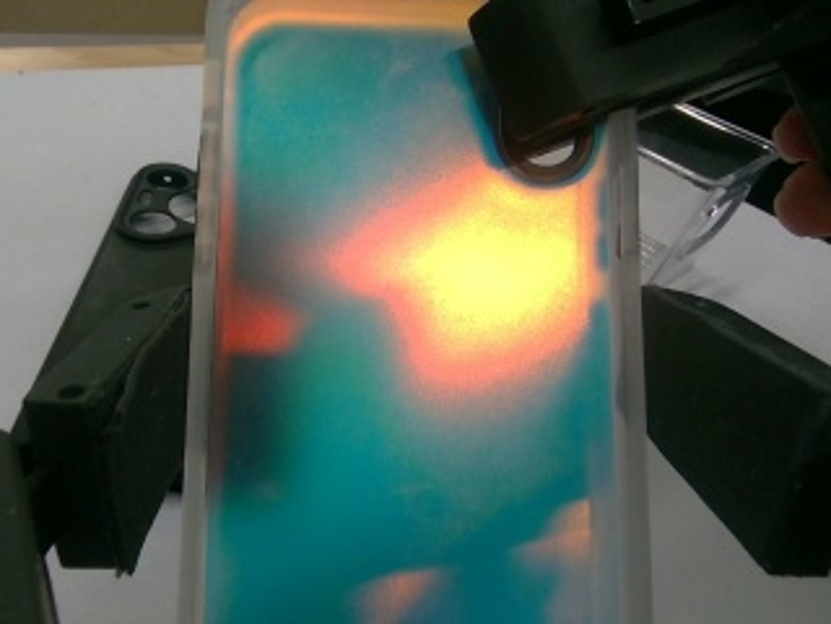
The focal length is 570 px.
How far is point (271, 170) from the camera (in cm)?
8.7
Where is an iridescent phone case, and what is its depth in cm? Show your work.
Location: (414, 445)
Opposite edges: (196, 313), (634, 313)
Apparent size = 634 - 196 = 438 px
Real size ≈ 6.7 cm
Depth = focal length × real size / apparent size = 570 × 6.7 / 438 = 8.7 cm
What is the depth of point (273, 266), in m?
0.086
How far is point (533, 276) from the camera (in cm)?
8.9
